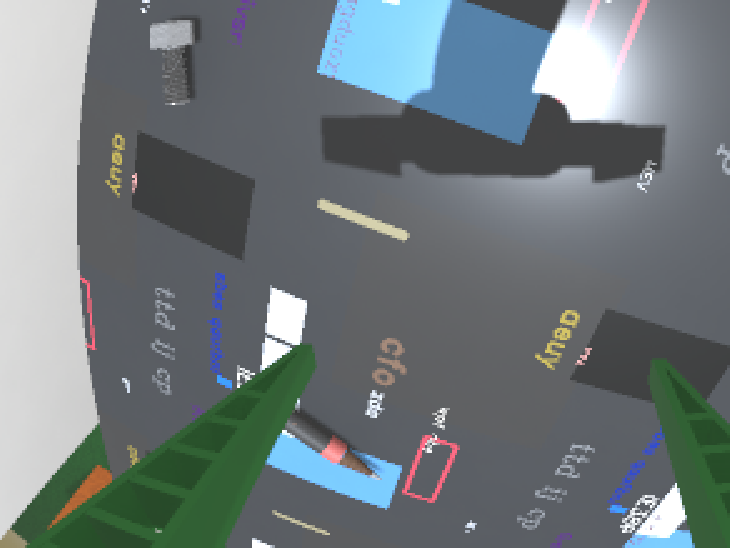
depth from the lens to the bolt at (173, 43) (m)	0.268
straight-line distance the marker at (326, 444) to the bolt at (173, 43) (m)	0.275
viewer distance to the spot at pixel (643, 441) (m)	0.317
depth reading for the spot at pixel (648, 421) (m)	0.308
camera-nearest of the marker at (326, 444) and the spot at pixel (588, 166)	spot at pixel (588, 166)
